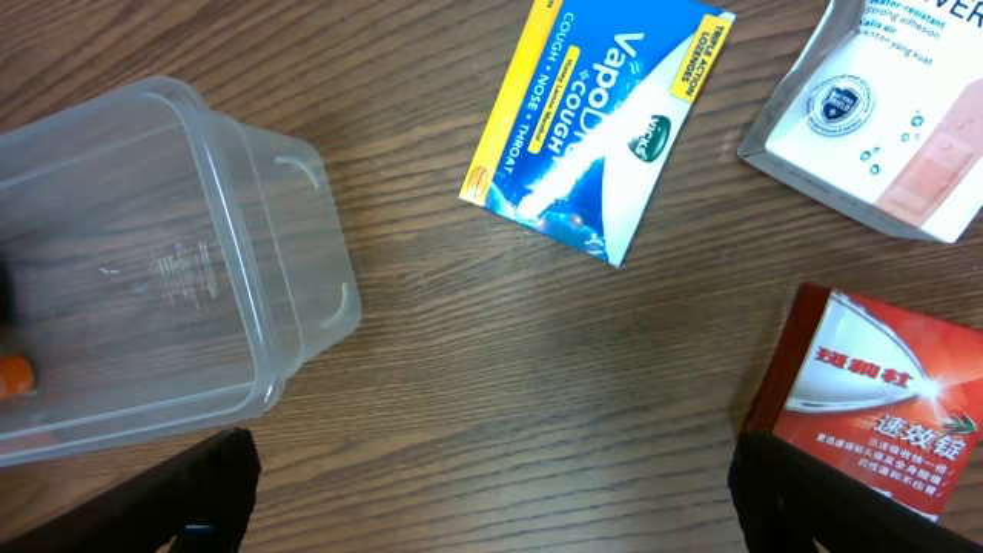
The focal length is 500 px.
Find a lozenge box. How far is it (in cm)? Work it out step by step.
Pixel: (616, 56)
Edges: (510, 68), (675, 140)
Span in pixels = √((675 - 510)² + (140 - 68)²) = 180 px
True span ≈ 7.8 cm
Depth = focal length × true span / span in pixels = 500 × 7.8 / 180 = 21.7 cm
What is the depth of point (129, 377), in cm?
33.0
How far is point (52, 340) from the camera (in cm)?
34.1
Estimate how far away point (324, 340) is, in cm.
24.3
